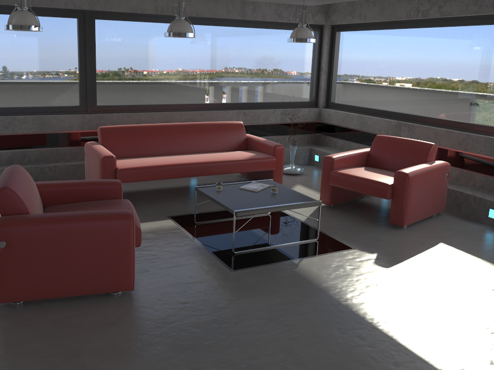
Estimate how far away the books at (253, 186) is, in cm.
557.7
